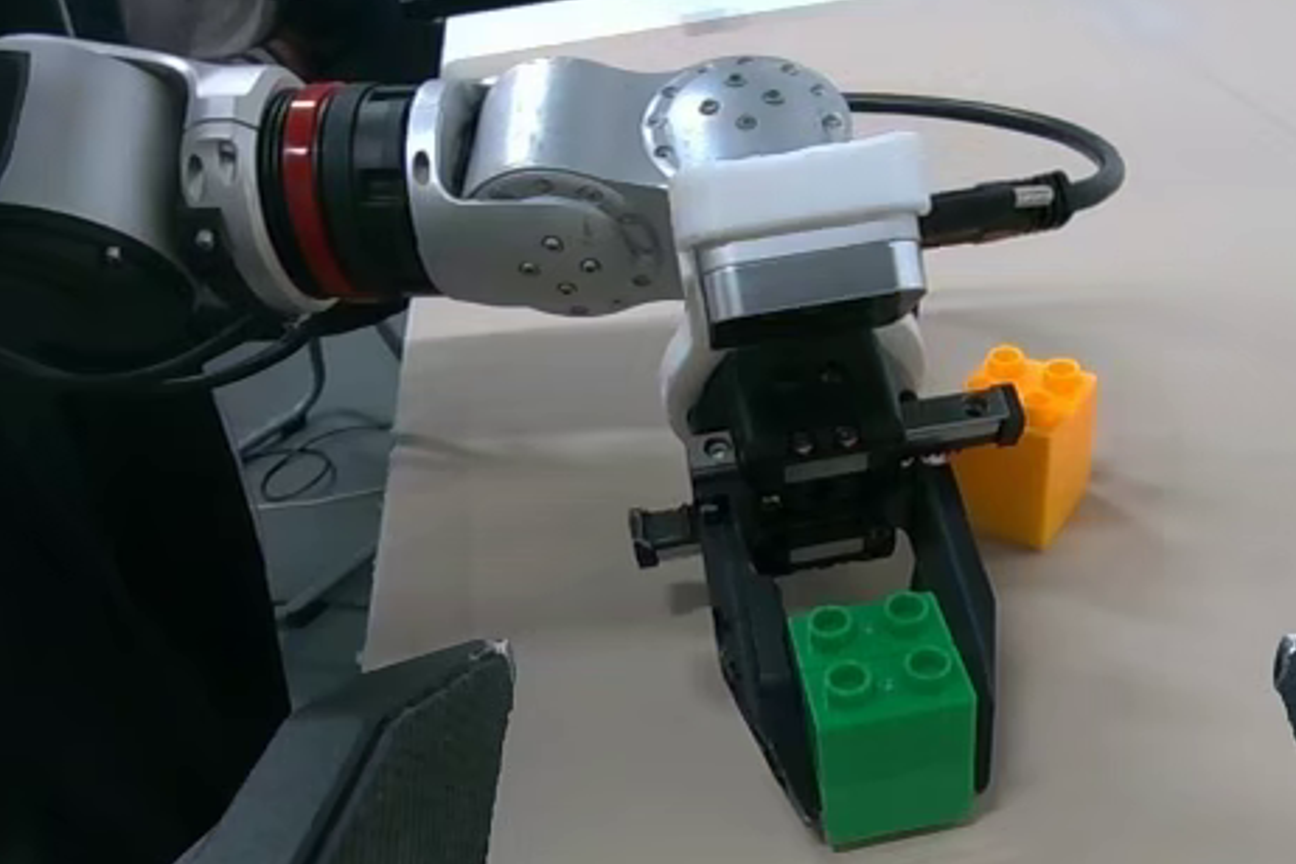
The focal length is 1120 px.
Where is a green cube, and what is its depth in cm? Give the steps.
Location: (890, 688)
Edges: (872, 605), (910, 832)
Size in pixels = √((910 - 872)² + (832 - 605)²) = 230 px
Physical size ≈ 4.6 cm
Depth = focal length · physical size / size in pixels = 1120 · 4.6 / 230 = 22.4 cm
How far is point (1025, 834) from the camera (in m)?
0.23
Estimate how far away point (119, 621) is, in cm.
75.5
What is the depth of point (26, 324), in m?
0.30
